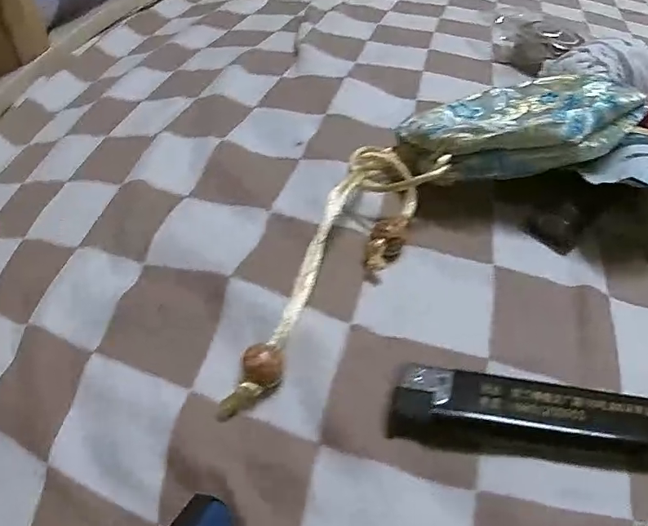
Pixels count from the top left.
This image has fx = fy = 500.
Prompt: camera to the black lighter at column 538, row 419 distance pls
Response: Approximately 10.8 centimeters

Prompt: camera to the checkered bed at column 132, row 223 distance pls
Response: Approximately 18.9 centimeters

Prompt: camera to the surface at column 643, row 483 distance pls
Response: Approximately 9.7 centimeters

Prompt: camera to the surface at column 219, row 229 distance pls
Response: Approximately 17.8 centimeters

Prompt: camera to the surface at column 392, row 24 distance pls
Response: Approximately 33.6 centimeters

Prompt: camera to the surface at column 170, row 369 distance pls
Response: Approximately 13.8 centimeters

